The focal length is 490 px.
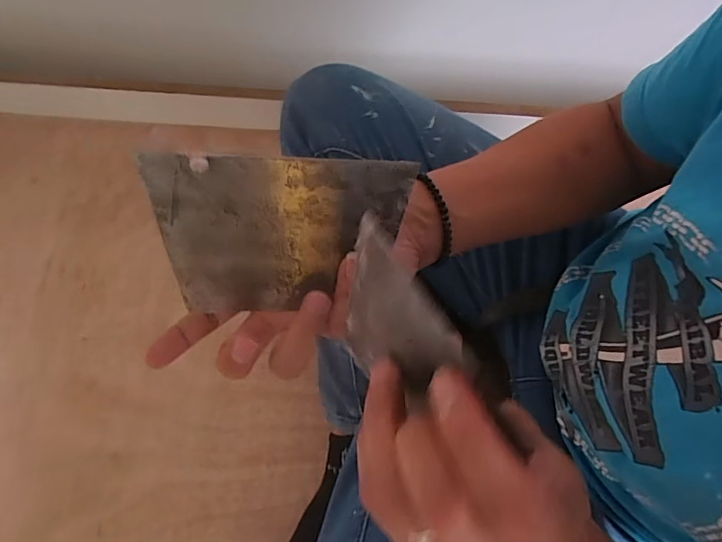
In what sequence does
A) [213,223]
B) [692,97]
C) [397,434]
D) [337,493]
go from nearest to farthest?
[397,434], [213,223], [692,97], [337,493]

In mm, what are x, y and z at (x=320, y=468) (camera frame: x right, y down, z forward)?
(-45, 231, 600)

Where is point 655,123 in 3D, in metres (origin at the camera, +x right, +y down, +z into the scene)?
(0.219, -0.110, 0.341)

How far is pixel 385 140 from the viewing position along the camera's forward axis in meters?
0.461

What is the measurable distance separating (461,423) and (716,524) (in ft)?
0.681

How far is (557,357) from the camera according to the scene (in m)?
0.391

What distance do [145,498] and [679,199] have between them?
23.88 inches

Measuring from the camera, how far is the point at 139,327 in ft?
2.135

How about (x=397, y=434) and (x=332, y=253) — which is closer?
(x=397, y=434)

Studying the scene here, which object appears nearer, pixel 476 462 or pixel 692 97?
pixel 476 462

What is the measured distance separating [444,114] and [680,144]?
226mm

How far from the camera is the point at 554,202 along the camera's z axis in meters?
0.373

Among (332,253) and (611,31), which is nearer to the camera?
(332,253)

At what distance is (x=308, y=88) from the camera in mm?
493

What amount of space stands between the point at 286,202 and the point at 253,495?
17.28 inches

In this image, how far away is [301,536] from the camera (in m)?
0.546

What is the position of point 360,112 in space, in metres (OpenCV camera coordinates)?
(0.001, -0.155, 0.469)

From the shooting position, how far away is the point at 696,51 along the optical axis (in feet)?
0.962

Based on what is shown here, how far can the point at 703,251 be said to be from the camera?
0.262 m

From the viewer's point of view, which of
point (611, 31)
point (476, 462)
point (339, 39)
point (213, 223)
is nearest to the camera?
point (476, 462)

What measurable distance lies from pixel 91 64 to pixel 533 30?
623 mm

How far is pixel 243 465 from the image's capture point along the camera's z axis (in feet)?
1.957

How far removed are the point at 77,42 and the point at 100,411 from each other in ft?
1.611
